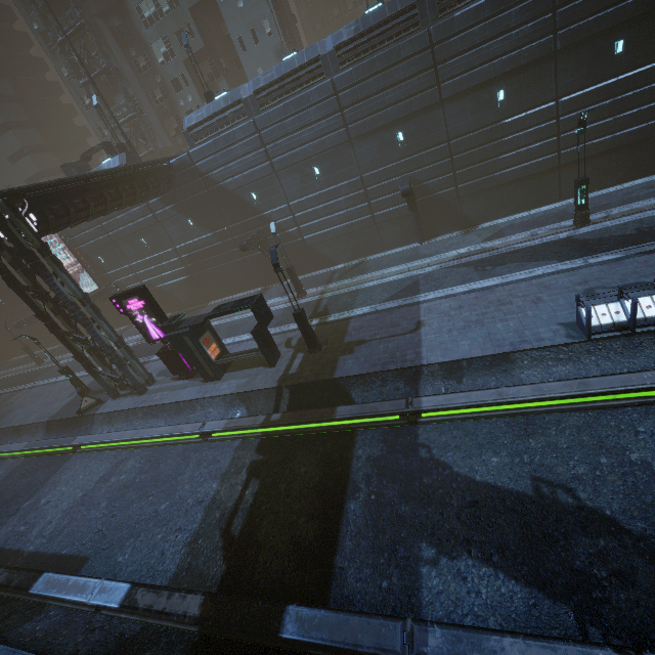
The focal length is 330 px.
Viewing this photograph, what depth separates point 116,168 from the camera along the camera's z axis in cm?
2011

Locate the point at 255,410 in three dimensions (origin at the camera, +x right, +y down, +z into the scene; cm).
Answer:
(-355, 410, 1609)

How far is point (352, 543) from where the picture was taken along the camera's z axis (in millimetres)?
9516

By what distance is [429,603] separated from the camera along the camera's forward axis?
7.76 metres

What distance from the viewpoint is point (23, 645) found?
384 inches

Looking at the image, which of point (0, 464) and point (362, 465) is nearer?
point (362, 465)

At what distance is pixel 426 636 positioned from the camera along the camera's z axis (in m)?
6.75

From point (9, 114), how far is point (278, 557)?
61747 mm

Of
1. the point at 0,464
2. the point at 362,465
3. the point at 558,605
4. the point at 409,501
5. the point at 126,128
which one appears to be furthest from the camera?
the point at 126,128

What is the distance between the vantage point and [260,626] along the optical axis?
26.2 feet

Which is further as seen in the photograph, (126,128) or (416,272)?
(126,128)

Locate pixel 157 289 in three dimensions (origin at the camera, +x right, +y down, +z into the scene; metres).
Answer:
(-17.17, -3.87, 33.00)

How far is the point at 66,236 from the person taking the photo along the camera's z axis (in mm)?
31828

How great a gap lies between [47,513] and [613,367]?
2478 centimetres

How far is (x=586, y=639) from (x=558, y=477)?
11.5 ft

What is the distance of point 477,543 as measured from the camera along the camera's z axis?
27.6ft

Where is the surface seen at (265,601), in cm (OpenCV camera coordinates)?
(-159, 703, 841)

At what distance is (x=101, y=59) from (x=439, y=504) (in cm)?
4805

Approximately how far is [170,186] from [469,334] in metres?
24.8

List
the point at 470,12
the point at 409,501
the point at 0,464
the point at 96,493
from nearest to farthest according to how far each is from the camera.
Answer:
1. the point at 409,501
2. the point at 96,493
3. the point at 470,12
4. the point at 0,464

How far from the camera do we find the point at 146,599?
31.5 feet

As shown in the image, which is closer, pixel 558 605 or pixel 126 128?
pixel 558 605

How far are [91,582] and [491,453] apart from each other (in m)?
13.7
